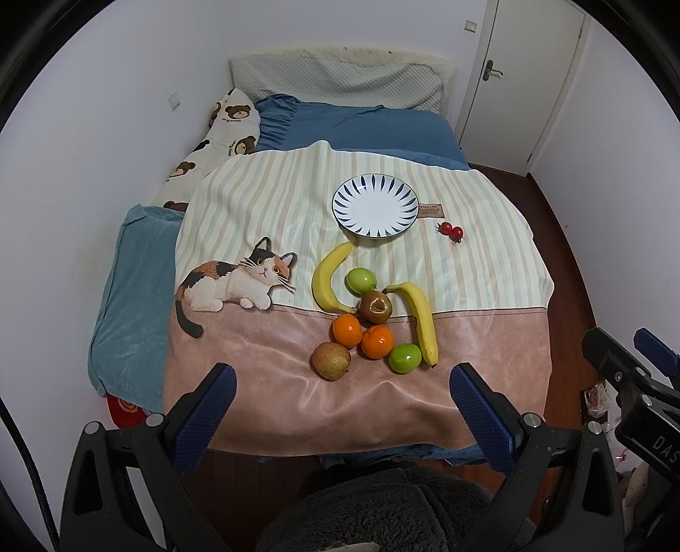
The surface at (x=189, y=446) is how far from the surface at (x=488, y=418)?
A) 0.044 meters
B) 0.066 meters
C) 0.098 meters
C
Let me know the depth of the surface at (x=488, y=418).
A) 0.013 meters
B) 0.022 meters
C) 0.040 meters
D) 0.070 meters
D
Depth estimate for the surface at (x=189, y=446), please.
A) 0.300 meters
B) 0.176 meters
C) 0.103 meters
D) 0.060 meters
D
